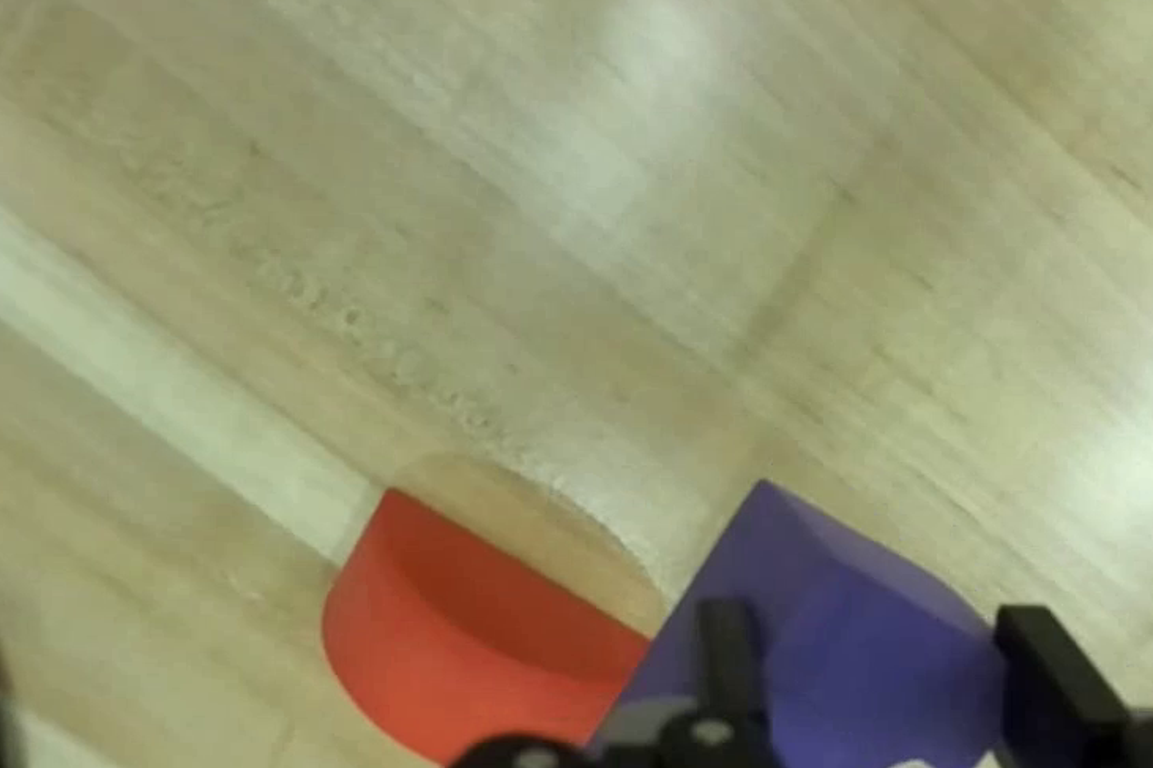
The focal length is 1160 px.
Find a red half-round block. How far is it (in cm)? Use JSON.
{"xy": [450, 641], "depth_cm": 25.6}
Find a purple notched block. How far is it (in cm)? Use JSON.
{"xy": [820, 694], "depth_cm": 16.0}
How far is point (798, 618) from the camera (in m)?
0.158
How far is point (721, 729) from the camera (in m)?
0.127
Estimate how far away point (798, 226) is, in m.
0.244
